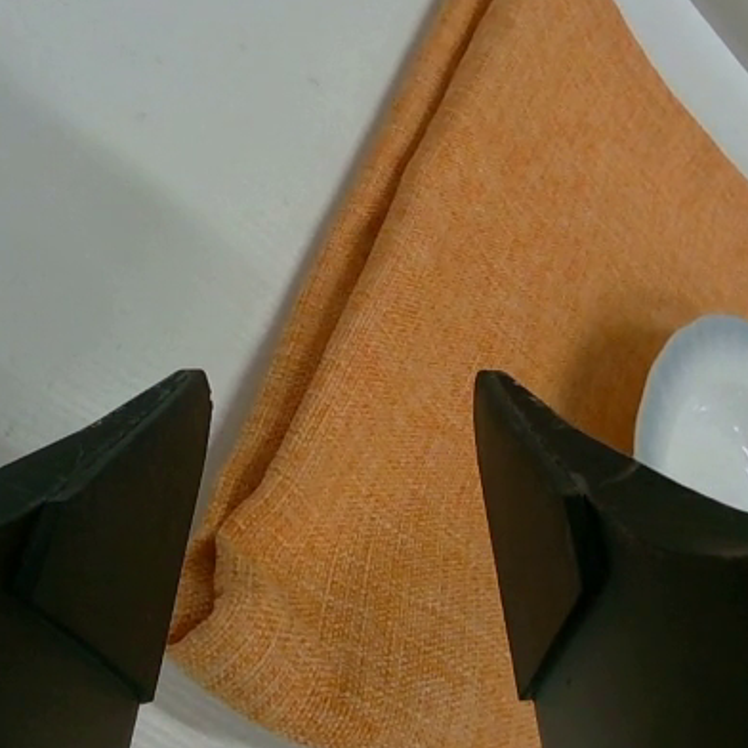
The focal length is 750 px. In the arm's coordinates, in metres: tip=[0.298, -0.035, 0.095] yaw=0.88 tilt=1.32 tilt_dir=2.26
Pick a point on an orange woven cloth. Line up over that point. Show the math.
Orange woven cloth: at (542, 218)
Spot straight below the gripper: (187, 453)
Offset right in the image ≈ 0.149 m
Offset up in the image ≈ 0.116 m
Image right, in the arm's axes = (cos(yaw), sin(yaw)) = (cos(0.88), sin(0.88)) = (0.637, 0.771)
Image up, in the arm's axes = (-sin(yaw), cos(yaw)) = (-0.771, 0.637)
Move = offset right × image right + offset up × image up = 0.149 × (0.637, 0.771) + 0.116 × (-0.771, 0.637) = (0.005, 0.189) m
New position = tip + move = (0.298, -0.035) + (0.005, 0.189) = (0.303, 0.154) m
Distance to move = √(0.005² + 0.189²) = 0.189 m
Lined up to begin with (within 0.02 m)? 0.189 ≥ 0.02, so no
